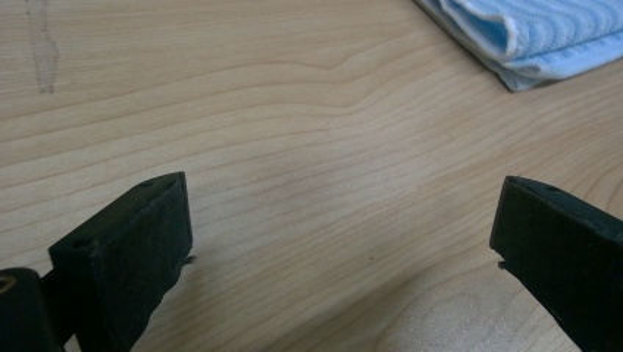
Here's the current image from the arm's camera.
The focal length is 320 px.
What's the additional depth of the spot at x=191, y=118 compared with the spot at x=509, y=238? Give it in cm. It's 5.2 cm farther away.
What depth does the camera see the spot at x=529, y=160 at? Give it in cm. 15.2 cm, roughly.
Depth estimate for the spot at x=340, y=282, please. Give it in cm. It's roughly 11.1 cm from the lens.
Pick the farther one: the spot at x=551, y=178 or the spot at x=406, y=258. The spot at x=551, y=178 is farther.
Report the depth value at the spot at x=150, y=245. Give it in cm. I'd say 7.0 cm.
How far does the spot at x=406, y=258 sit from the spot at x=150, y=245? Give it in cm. approx 8.7 cm
